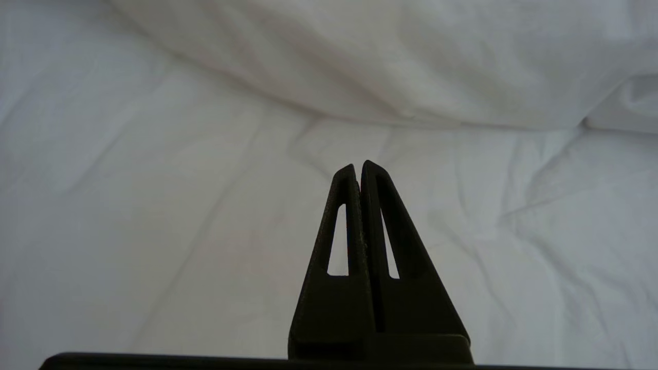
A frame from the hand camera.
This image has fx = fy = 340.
In this photo, of the spot at pixel <264, 140> and the spot at pixel <125, 23>, the more distant one is the spot at pixel <125, 23>.
The distance from the camera to the spot at pixel <30, 21> minus the distance to the spot at pixel <37, 291> comes out to 101 mm.
Taking depth into account, the spot at pixel <37, 291> and the spot at pixel <30, 21> are 273 mm apart.
From the viewpoint of this photo, the spot at pixel <391, 93> is 225 mm away.
The scene depth at the spot at pixel <562, 59> is 219 mm.
The distance from the camera to the spot at pixel <559, 77> comes out to 228 mm.
Straight-line distance, the spot at pixel <264, 140> to the spot at pixel <391, 93>: 108 mm.
A string stretched from the spot at pixel <559, 77> to the spot at pixel <125, 23> would measure 372 mm.
